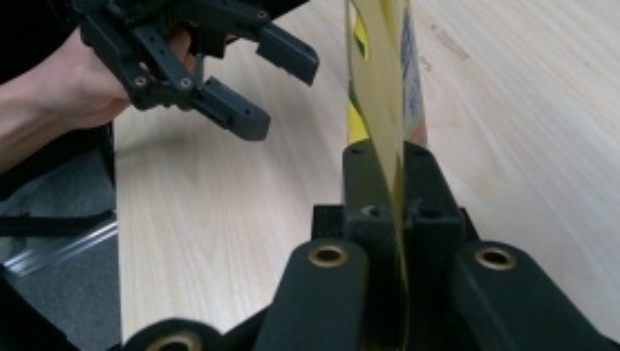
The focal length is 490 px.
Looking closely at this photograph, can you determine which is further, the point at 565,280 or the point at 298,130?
the point at 298,130

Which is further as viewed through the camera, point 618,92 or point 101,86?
point 101,86

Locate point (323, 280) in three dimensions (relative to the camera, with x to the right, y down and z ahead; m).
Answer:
(0.002, 0.014, 0.066)

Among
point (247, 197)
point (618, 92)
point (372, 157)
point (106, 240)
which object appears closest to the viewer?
point (372, 157)

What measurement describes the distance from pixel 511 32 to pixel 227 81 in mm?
239

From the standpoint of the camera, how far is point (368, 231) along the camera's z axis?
77 mm

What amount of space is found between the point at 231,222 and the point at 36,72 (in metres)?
0.173

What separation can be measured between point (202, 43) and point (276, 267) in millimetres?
149

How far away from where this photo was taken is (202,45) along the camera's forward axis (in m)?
0.313

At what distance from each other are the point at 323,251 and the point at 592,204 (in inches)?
9.00

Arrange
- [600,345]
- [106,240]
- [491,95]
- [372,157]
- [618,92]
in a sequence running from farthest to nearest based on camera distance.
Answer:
[106,240] > [491,95] > [618,92] > [372,157] > [600,345]

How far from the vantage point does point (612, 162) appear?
25.6 centimetres

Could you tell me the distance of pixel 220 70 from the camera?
1.466 ft

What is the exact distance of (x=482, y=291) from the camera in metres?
0.063

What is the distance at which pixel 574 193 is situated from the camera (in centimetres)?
25.5

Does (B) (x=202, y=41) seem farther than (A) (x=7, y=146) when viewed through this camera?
No

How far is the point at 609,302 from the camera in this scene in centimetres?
22.2

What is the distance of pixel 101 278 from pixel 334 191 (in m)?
1.102

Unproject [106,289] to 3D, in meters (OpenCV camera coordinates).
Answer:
(-0.492, 0.275, 1.228)

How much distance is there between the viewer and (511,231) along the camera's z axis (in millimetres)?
259

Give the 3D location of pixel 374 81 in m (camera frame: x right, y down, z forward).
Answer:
(0.011, -0.016, 0.080)

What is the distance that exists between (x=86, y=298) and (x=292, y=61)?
3.774 ft

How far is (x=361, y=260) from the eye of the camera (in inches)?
2.75
